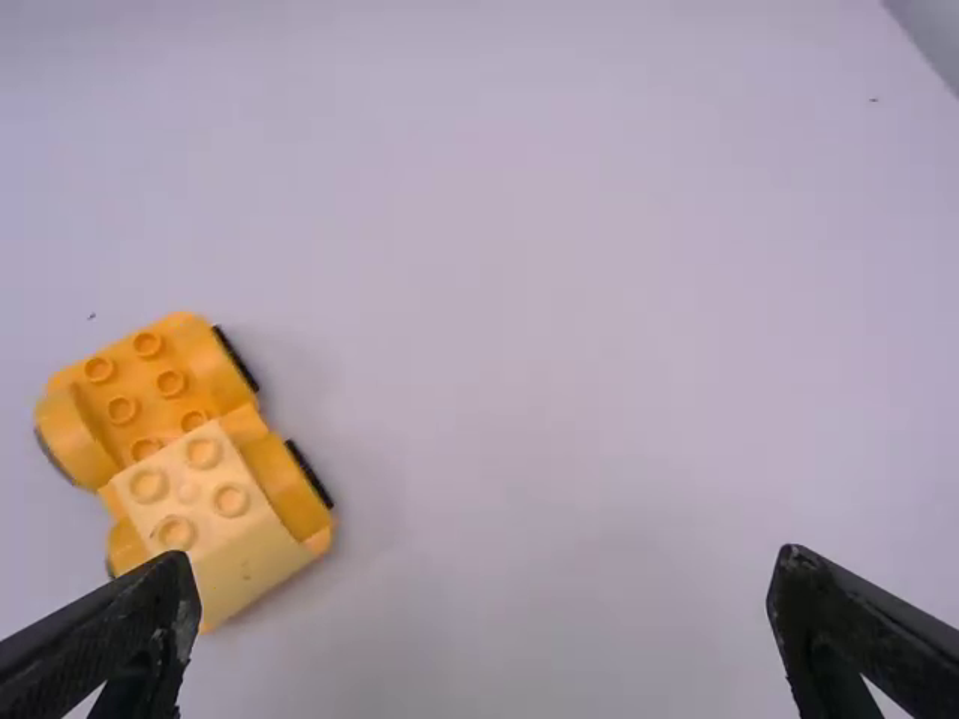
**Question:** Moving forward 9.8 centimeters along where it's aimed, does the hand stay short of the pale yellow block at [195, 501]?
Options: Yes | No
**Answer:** No

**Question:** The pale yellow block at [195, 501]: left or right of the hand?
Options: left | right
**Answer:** left

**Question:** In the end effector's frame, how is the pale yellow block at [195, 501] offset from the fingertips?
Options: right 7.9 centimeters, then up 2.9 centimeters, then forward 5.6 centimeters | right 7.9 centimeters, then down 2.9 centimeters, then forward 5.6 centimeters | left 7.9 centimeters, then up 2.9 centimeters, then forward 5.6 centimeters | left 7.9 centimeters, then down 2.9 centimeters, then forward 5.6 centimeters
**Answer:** left 7.9 centimeters, then down 2.9 centimeters, then forward 5.6 centimeters

